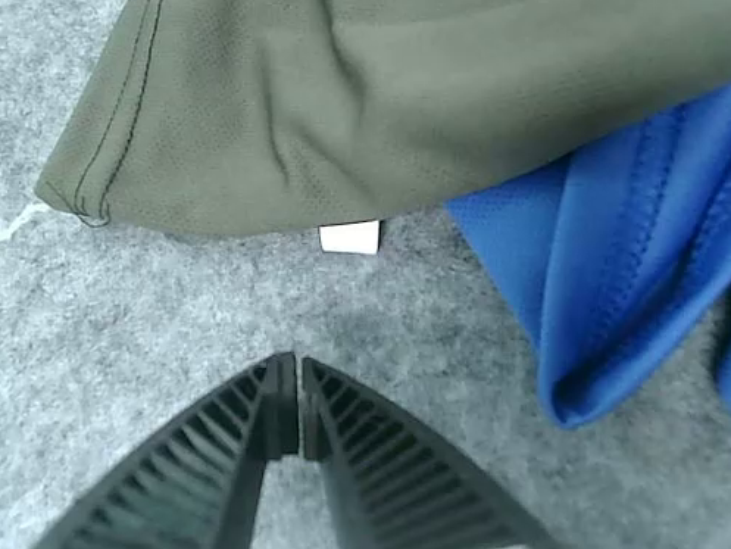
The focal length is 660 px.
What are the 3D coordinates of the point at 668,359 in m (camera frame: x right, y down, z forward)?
(0.069, 0.019, 0.157)

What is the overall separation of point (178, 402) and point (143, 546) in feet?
0.263

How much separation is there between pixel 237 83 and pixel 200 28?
18 mm

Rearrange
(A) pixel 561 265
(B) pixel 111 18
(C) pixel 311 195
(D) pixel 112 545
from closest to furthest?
1. (D) pixel 112 545
2. (A) pixel 561 265
3. (C) pixel 311 195
4. (B) pixel 111 18

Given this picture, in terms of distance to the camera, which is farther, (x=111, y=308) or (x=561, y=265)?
(x=111, y=308)

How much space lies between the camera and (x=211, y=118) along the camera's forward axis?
168 millimetres

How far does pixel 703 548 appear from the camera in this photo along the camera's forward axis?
14.4 cm

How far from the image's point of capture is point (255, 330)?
165mm

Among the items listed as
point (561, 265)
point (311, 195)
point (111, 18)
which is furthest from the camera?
point (111, 18)

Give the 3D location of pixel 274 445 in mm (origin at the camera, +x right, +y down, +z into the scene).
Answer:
(-16, 30, 117)

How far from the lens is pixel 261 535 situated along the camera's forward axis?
0.495 ft

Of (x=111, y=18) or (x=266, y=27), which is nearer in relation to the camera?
(x=266, y=27)

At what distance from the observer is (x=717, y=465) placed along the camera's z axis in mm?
149

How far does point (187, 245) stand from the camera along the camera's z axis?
17.3cm

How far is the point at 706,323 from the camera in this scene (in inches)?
6.24

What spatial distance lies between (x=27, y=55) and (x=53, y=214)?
0.168 ft

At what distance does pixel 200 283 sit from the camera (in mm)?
169

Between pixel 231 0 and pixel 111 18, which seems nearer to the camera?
pixel 231 0

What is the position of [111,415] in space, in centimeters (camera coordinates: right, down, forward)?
(-6.2, 3.4, 16.0)

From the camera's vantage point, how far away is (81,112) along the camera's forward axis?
17.4 centimetres

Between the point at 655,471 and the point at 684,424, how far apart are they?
0.013 m

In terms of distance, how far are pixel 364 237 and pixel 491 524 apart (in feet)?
0.302

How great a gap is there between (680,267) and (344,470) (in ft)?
0.286
